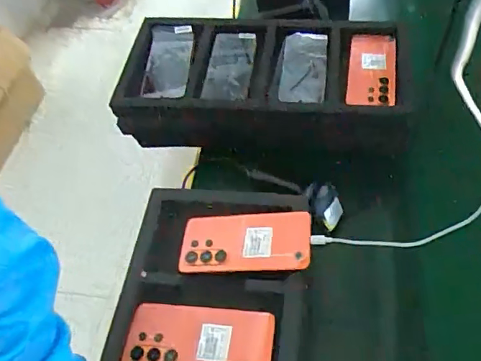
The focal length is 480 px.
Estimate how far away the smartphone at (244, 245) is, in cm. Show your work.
Edge pixels: (181, 244), (310, 240)
Physical size across the line of sight: about 16.6 cm
Apparent size = sqrt((310 - 181)^2 + (244 - 240)^2) = 129 px
Distance from the camera = focal length * physical size / apparent size = 480 * 16.6 / 129 = 61.8 cm
